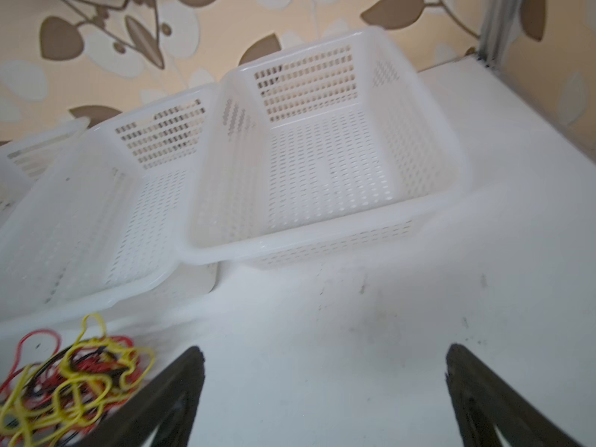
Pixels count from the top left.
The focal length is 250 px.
pixel [39, 379] range from camera	0.267 m
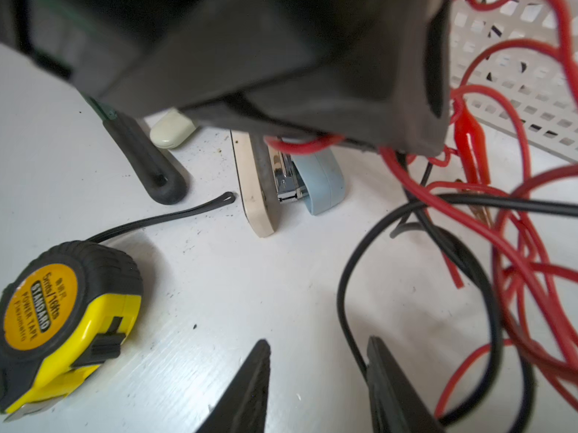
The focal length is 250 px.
the black tool handle at pixel [147, 161] range from camera	0.209 m
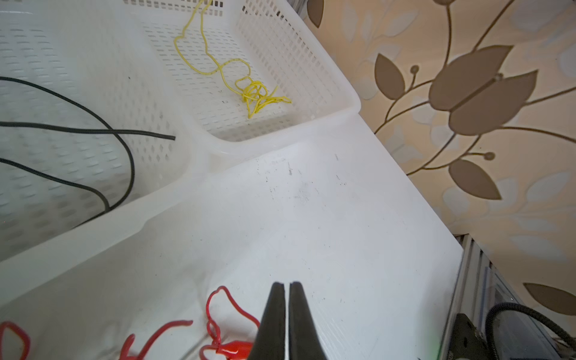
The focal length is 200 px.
the table at pixel [311, 233] range from camera	0.290 m
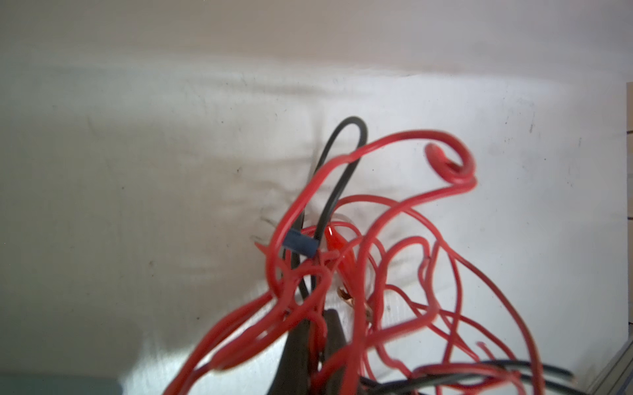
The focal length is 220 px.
pixel [510, 177] range from camera	0.213 m
